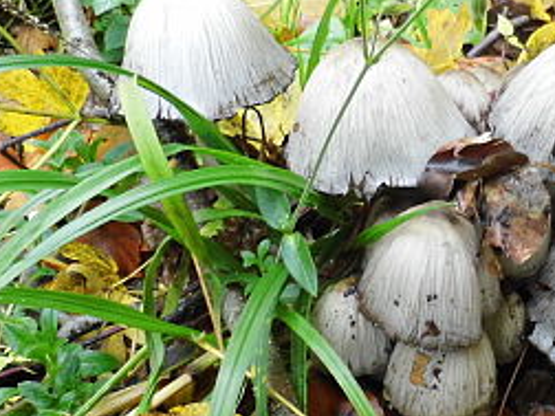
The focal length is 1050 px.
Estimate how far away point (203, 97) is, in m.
0.330
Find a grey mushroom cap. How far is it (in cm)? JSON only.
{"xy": [371, 122], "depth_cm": 31.0}
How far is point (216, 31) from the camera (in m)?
0.326
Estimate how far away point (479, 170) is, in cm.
31.1
